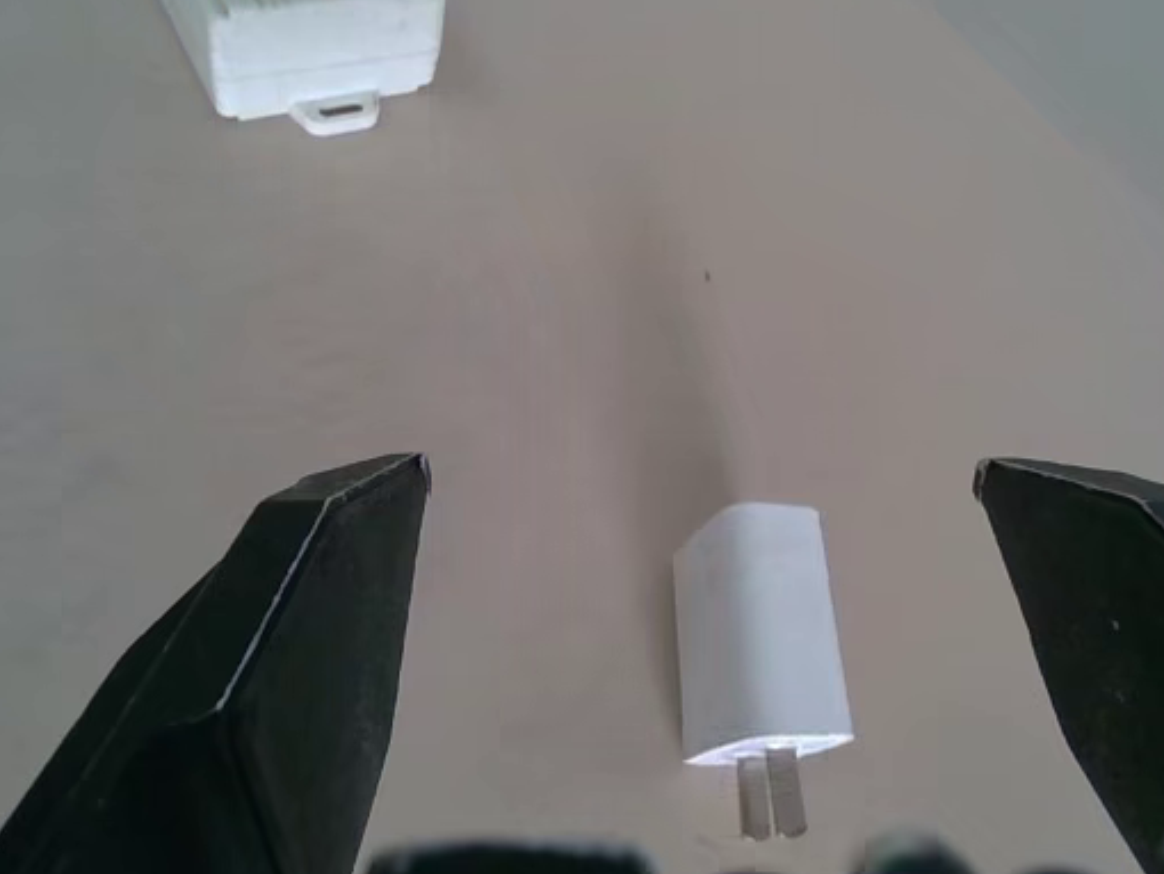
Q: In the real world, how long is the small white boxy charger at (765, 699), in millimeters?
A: 72 millimeters
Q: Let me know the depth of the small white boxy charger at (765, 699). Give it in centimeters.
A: 17.6 centimeters
